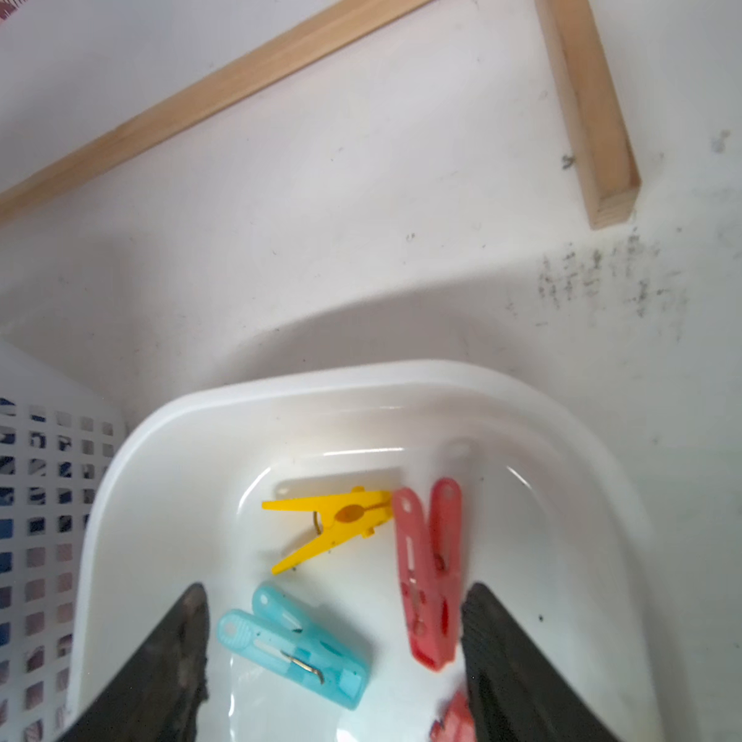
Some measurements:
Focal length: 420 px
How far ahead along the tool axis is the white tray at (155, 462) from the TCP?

2.0 inches

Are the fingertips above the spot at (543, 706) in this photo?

yes

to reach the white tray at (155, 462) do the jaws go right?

no

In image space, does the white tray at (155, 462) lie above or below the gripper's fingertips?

above

